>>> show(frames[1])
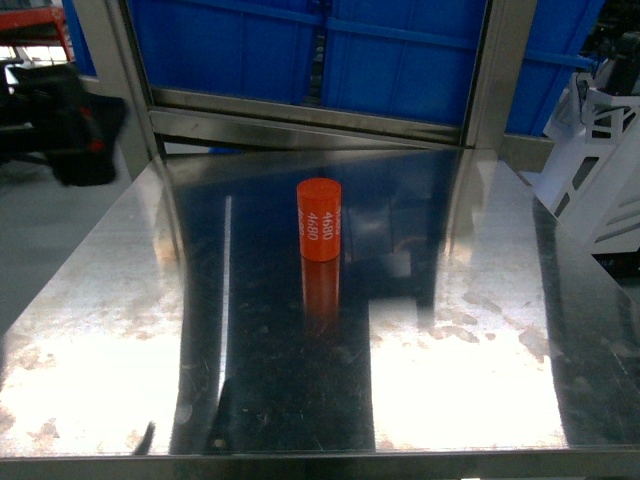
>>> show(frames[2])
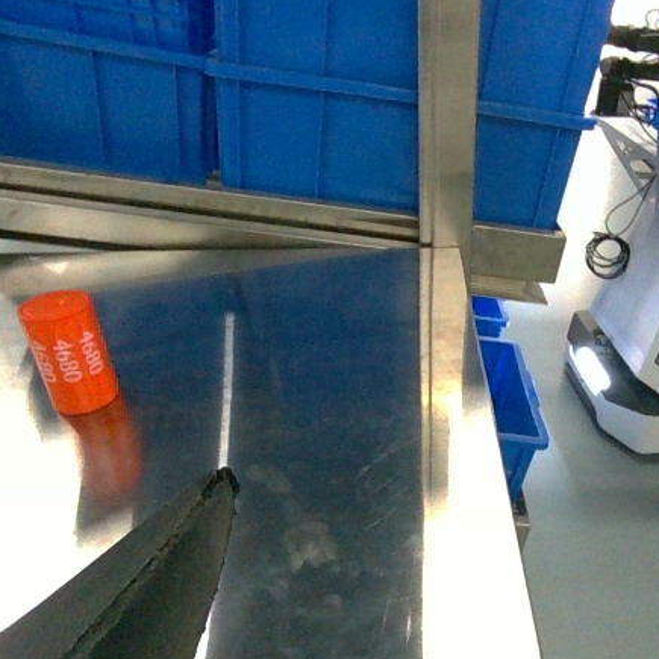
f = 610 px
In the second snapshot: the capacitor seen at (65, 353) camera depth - 427 millimetres
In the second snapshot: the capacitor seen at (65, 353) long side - 92 millimetres
